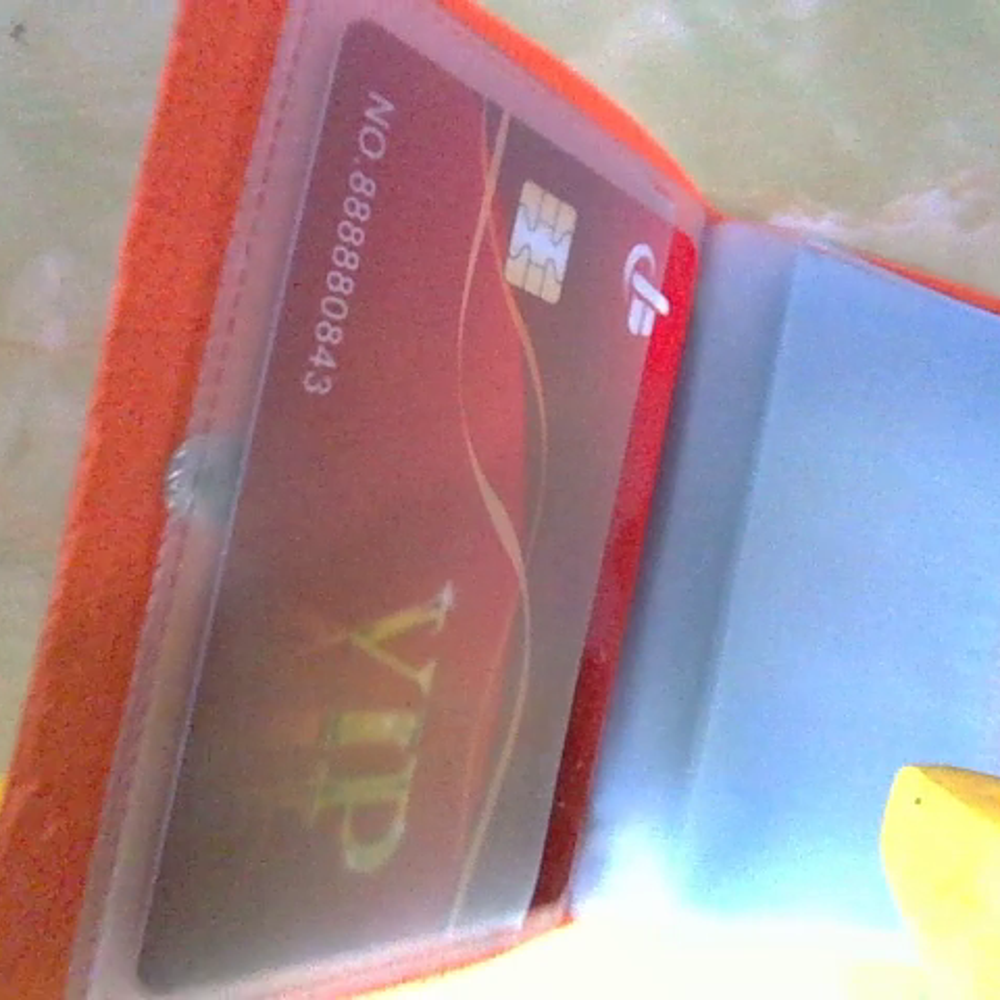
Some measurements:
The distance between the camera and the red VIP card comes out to 8.2 centimeters.
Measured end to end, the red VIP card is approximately 8.6 centimeters.
